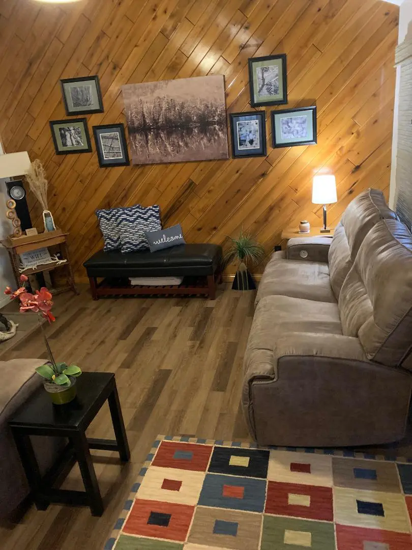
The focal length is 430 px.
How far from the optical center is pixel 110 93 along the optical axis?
431 cm

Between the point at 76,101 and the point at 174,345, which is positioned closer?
the point at 174,345

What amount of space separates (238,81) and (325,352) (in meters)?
2.95

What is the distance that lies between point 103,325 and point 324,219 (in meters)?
2.24

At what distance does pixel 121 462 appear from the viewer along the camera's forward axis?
2285 millimetres

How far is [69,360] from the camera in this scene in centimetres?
335

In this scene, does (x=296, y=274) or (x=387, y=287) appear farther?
(x=296, y=274)

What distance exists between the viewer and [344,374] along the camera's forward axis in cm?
203

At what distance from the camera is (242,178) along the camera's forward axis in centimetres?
430

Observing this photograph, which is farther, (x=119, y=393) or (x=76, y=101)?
(x=76, y=101)

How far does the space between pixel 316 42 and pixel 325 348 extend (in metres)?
2.97

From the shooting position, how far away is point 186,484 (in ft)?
6.87

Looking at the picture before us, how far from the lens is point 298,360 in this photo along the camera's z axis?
2039 millimetres

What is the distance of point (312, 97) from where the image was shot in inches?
155

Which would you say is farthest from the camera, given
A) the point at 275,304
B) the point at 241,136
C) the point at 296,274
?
the point at 241,136

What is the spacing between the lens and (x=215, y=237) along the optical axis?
15.0 ft

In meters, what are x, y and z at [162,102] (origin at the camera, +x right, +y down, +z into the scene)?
(-0.43, -1.68, 4.20)

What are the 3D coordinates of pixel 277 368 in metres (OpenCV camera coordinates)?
(0.34, 0.45, 2.08)

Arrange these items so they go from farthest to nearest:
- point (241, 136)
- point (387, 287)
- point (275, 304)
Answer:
point (241, 136) > point (275, 304) > point (387, 287)

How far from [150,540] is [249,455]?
638 mm

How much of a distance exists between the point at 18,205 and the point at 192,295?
2.02 meters

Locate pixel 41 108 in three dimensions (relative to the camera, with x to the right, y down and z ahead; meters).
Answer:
(-1.72, -1.74, 4.51)

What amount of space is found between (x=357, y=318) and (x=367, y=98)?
248 centimetres
